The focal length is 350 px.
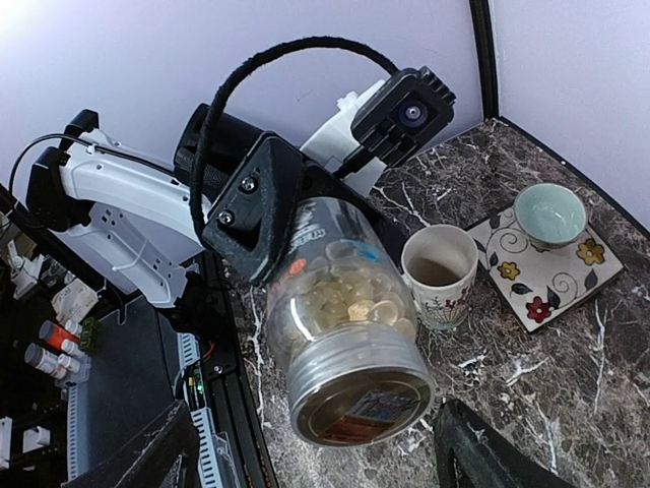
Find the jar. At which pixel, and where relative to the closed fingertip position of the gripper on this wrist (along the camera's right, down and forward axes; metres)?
[344,347], offset (0.007, -0.027, -0.012)

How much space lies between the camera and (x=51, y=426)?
59.4 cm

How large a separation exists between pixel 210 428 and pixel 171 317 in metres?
0.191

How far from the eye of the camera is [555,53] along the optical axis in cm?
45.8

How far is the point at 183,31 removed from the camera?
0.455 meters

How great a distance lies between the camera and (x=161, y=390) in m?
0.566

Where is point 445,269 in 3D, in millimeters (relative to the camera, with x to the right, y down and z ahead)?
(173, 33, 440)

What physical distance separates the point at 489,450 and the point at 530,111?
767 mm

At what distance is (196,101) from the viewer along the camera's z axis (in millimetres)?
543

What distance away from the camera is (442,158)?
680 millimetres

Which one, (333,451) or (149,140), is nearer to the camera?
(333,451)

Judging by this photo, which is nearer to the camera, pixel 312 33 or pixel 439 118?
pixel 439 118

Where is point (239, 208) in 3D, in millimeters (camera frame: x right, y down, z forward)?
(-38, -18, 171)

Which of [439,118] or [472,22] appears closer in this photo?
[439,118]

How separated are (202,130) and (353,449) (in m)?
0.429

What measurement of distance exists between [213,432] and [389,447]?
275mm

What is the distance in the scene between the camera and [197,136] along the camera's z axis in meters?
0.239

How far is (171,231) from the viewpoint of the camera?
714 mm
